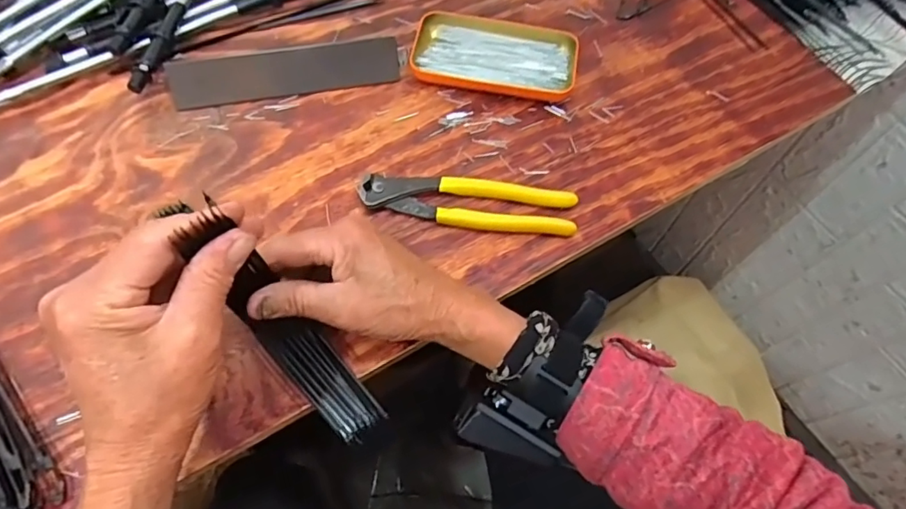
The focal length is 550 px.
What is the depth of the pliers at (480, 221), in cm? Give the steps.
Edge pixels: (359, 198), (574, 222)
Actual size across the line of sight ≈ 16.7 cm
Size in the image = sqrt((574 - 359)^2 + (222 - 198)^2) = 216 px
Depth = focal length * actual size / size in the image = 550 * 16.7 / 216 = 42.5 cm
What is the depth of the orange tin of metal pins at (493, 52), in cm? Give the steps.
Edge pixels: (412, 44), (576, 69)
Actual size across the line of sight ≈ 15.0 cm
Size in the image = sqrt((576 - 412)^2 + (69 - 44)^2) = 166 px
Depth = focal length * actual size / size in the image = 550 * 15.0 / 166 = 49.7 cm
